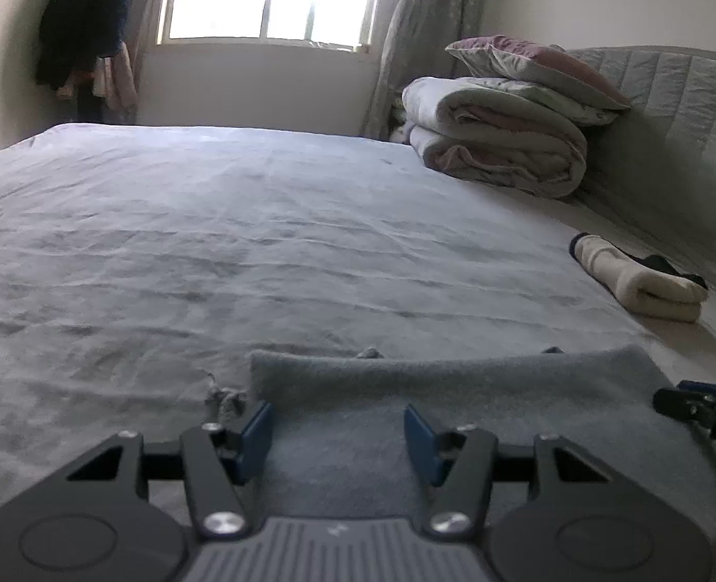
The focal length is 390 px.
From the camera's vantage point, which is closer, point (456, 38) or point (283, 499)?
point (283, 499)

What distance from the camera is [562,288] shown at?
398 mm

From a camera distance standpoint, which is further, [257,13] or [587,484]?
[257,13]

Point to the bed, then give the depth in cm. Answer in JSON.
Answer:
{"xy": [249, 245], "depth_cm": 35.1}

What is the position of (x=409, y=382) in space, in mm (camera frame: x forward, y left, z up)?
(185, -26, -45)

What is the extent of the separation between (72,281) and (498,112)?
3.236ft

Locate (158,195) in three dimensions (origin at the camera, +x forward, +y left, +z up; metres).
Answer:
(0.457, 0.264, 0.133)

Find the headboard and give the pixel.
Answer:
(678,126)

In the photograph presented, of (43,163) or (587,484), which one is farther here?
(43,163)

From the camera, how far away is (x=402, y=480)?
0.15 metres

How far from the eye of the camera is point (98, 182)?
490 mm

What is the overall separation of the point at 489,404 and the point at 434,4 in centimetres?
246.5

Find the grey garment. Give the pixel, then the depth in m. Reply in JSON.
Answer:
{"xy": [450, 400], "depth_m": 0.184}

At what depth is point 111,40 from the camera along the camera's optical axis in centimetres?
137.6

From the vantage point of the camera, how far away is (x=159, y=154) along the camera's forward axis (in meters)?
0.70

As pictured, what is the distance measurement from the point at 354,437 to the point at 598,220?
3.031 ft

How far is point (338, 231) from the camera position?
424 millimetres

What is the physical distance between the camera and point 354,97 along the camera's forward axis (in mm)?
2133

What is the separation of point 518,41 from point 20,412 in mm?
1319

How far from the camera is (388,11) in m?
1.91
